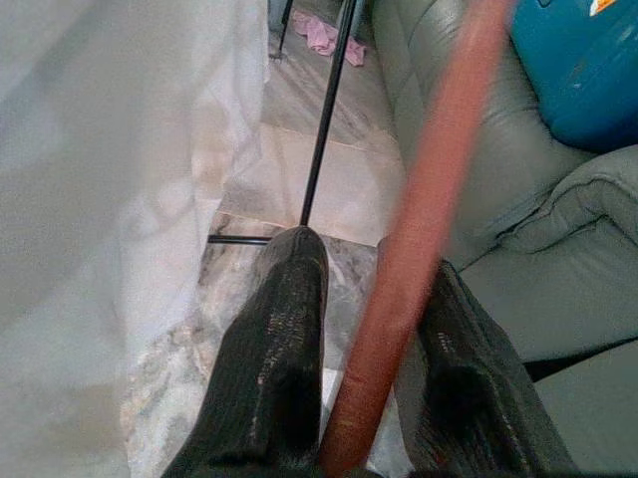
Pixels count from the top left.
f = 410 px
Operator: How far do you reckon pixel (429, 316) is from pixel (535, 202) in cm? Tell me briefly.
Robot: I'd say 58.4 centimeters.
Operator: Is the camera more than 30 centimeters away from pixel (535, 202)?
Robot: Yes
Operator: Which one is more in the foreground, pixel (587, 232) or pixel (420, 311)? Tell me briefly.
Robot: That's pixel (420, 311).
Operator: Q: distance between pixel (587, 232) and pixel (405, 338) in cm? Tell me briefly.
Robot: Approximately 56.5 centimeters.
Operator: What depth would a depth sensor at the camera report for pixel (317, 441) in cm? Tell me briefly.
Robot: Roughly 6.5 centimeters.
Operator: Let me know the depth of pixel (429, 316). Use cm. Tell me briefly.
Robot: Maybe 6.7 centimeters.
Operator: dist pixel (418, 454) to pixel (317, 441) in cm? Tell me briefly.
Robot: Around 1.7 centimeters.
Operator: depth of pixel (418, 454)
Use cm. Tell me briefly.
Robot: It's 6.6 centimeters away.
